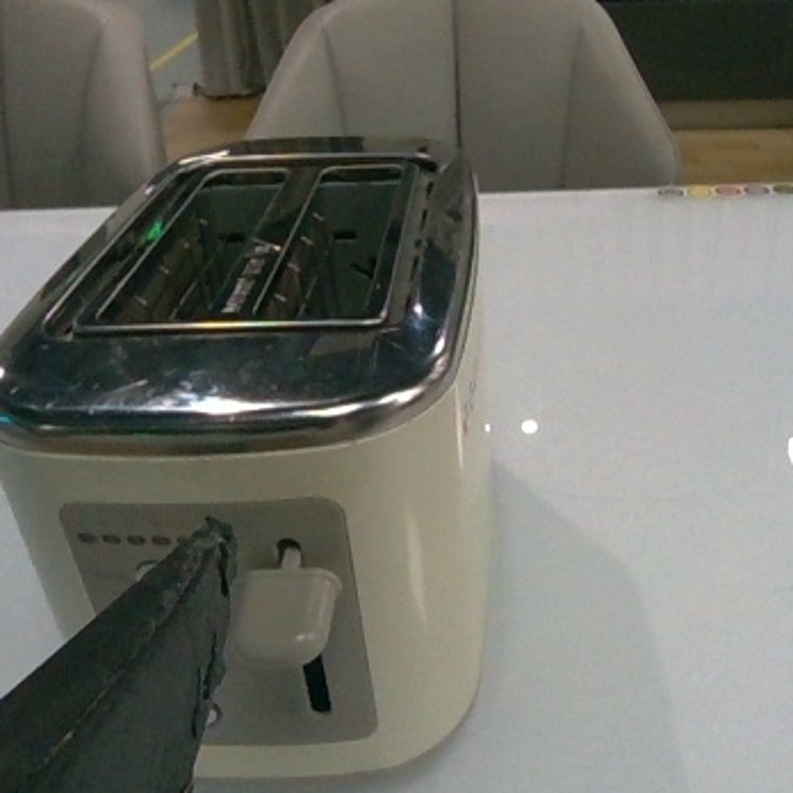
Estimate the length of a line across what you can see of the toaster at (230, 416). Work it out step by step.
True span ~ 27.1 cm
Edge pixels: (219, 150), (247, 781)
Apparent span = sqrt((247 - 219)**2 + (781 - 150)**2) = 632 px
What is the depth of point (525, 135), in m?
1.032
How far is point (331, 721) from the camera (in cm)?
30.2
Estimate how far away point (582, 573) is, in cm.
45.2
